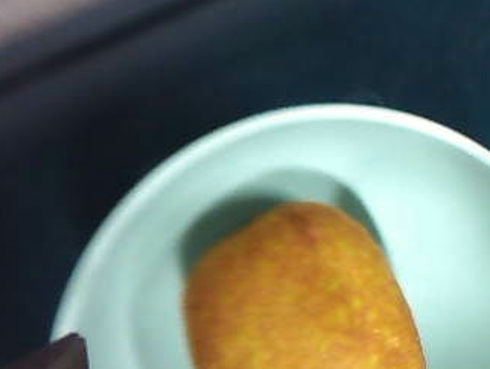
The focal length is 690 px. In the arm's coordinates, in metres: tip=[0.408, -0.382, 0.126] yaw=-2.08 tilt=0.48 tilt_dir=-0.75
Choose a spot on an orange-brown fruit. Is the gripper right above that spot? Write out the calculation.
Orange-brown fruit: at (309, 360)
Going straight down, the gripper lands at: (328, 324)
Offset right in the picture ≈ -0.005 m
Offset up in the picture ≈ -0.008 m
Picture right, in the arm's axes = (cos(yaw), sin(yaw)) = (cos(-2.08), sin(-2.08)) = (-0.487, -0.873)
Picture up, in the arm's axes = (-sin(yaw), cos(yaw)) = (0.873, -0.487)
Move = offset right * picture right + offset up * picture up = -0.005 * (-0.487, -0.873) + (-0.008) * (0.873, -0.487) = (-0.005, 0.008) m
New position = tip + move = (0.408, -0.382) + (-0.005, 0.008) = (0.403, -0.374) m
Length of the move = sqrt((-0.005)^2 + 0.008^2) = 0.009 m
Lined up (within 0.02 m)? 0.009 < 0.02, so yes
